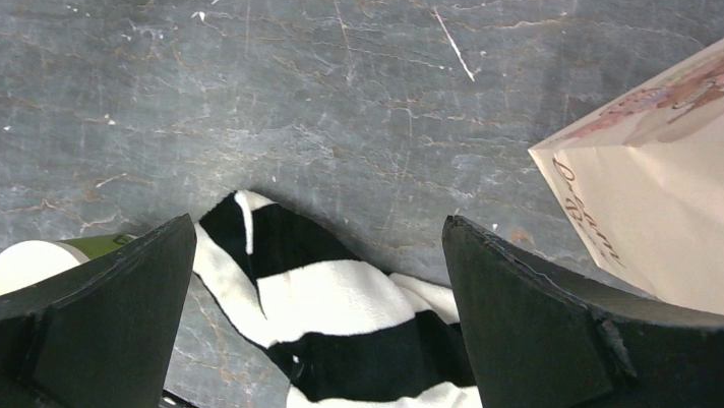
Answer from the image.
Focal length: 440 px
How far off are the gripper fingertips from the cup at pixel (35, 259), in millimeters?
Roughly 249 millimeters

